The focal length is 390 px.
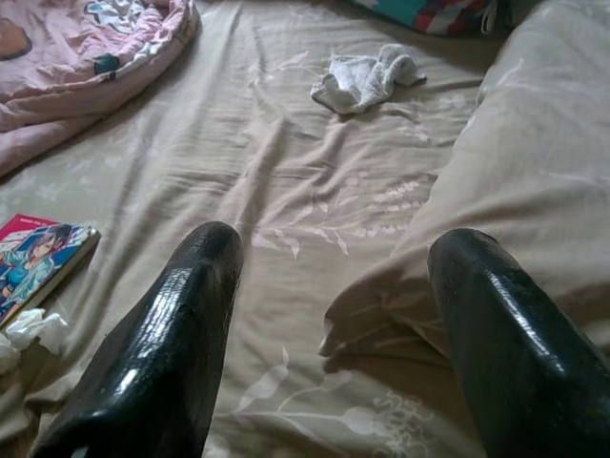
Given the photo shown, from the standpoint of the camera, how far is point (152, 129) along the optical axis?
63.5cm

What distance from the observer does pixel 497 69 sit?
1.760 feet

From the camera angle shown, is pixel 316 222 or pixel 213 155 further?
pixel 213 155

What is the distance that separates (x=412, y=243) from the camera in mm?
324

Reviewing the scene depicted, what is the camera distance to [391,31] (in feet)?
2.401

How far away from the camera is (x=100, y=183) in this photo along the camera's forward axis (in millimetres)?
563

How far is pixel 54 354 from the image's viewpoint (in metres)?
0.385

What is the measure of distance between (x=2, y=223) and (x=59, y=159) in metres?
0.135

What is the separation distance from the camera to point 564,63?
450 mm

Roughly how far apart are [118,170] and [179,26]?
0.365 metres

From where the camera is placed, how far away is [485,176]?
0.353m

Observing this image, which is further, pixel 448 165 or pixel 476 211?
pixel 448 165

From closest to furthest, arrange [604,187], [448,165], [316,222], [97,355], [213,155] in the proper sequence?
[97,355], [604,187], [448,165], [316,222], [213,155]

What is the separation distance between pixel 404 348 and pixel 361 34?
63.0cm

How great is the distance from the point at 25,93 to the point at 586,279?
801mm

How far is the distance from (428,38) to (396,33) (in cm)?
6.3

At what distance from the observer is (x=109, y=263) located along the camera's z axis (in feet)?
1.513

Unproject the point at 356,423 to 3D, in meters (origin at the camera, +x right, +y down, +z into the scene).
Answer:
(0.044, 0.165, 0.327)

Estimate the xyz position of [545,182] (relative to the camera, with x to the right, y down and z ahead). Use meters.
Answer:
(0.209, -0.041, 0.331)

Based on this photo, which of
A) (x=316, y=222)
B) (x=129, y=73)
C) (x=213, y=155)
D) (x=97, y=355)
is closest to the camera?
(x=97, y=355)

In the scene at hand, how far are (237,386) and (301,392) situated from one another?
0.060 meters

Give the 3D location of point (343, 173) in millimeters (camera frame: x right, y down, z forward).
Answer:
(52, -78, 530)

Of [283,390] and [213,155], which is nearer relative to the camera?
[283,390]
